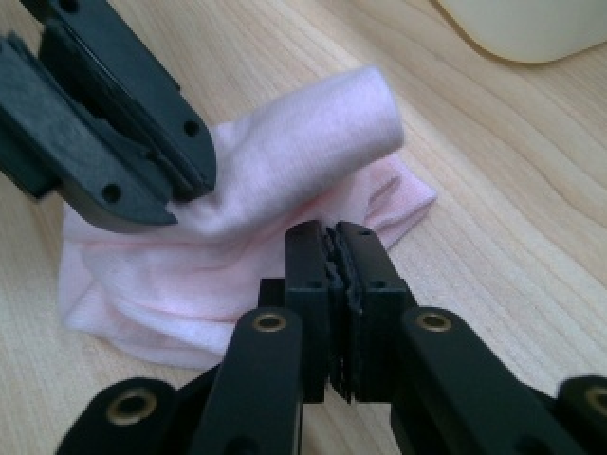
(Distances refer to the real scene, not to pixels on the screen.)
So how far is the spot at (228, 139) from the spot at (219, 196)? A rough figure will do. 16 mm
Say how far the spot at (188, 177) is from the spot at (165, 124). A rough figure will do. 11 mm
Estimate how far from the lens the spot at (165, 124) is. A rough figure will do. 75 mm
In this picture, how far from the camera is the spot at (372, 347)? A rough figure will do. 65 mm
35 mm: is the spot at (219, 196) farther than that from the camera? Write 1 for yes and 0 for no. 1
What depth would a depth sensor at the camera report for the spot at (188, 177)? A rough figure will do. 79 mm
